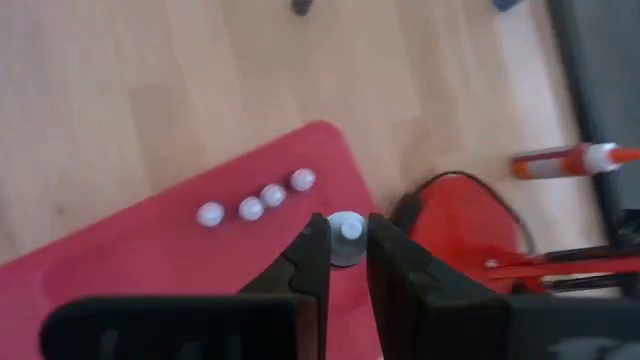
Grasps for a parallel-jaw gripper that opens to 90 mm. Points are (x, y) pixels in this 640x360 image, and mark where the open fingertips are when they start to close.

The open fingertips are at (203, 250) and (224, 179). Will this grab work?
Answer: Yes

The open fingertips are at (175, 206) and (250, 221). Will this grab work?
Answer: No

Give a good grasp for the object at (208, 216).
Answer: [[209, 245], [213, 182]]

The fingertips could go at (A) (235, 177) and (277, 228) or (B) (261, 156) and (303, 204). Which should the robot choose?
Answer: A

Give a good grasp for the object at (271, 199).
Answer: [[246, 183], [270, 220]]

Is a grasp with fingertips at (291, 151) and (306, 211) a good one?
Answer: Yes

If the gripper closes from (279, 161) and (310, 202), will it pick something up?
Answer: Yes

